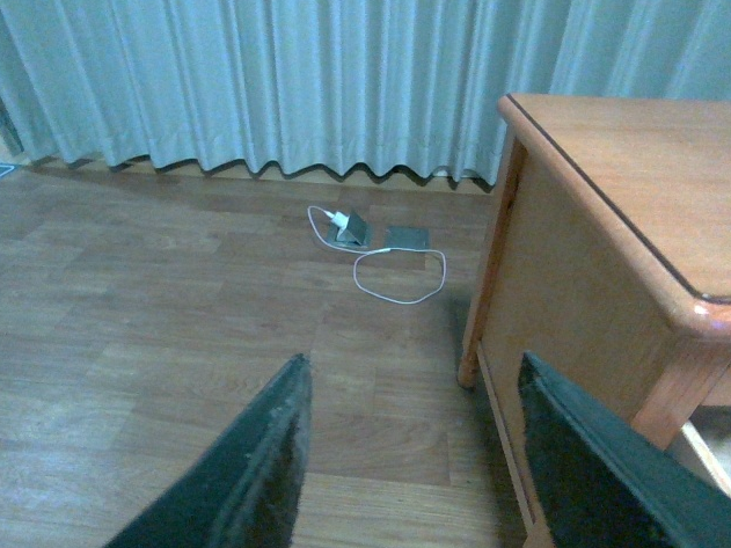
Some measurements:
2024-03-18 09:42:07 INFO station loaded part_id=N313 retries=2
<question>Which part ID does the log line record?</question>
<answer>N313</answer>
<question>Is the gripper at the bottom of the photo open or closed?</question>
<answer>Open</answer>
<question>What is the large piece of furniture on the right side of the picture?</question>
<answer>A wooden table or desk</answer>
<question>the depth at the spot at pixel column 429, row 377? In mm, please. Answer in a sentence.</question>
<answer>The spot at pixel column 429, row 377 lies at roughly 921mm from the camera.</answer>
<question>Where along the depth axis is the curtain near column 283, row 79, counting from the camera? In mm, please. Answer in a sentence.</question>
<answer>The curtain near column 283, row 79 lies at roughly 1454mm from the camera.</answer>
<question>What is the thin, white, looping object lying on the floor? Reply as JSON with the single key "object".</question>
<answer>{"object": "cable"}</answer>
